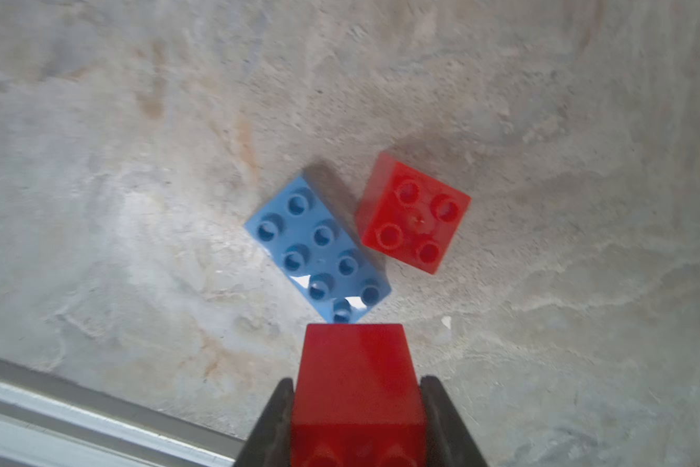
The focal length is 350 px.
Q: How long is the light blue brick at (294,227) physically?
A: That's around 0.060 metres.
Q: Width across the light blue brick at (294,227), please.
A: Maybe 0.031 metres.
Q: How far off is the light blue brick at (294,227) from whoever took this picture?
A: It's 0.146 metres away.
